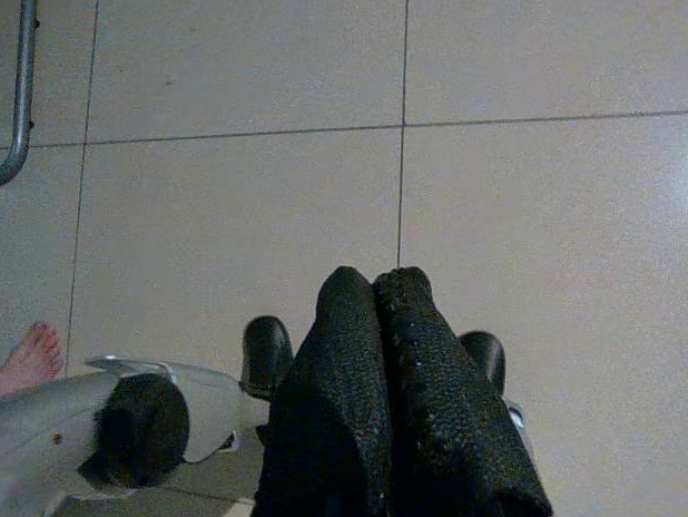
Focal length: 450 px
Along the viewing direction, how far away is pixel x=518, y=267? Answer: Looks like 59.3 cm.
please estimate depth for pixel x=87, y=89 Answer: Maybe 79.7 cm.
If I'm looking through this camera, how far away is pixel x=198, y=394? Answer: Estimated at 37.5 cm.
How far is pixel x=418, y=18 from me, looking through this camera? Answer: Estimated at 65.4 cm.
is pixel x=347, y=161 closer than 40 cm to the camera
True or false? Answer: false
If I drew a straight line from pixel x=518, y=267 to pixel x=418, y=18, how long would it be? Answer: 38.8 cm or so.
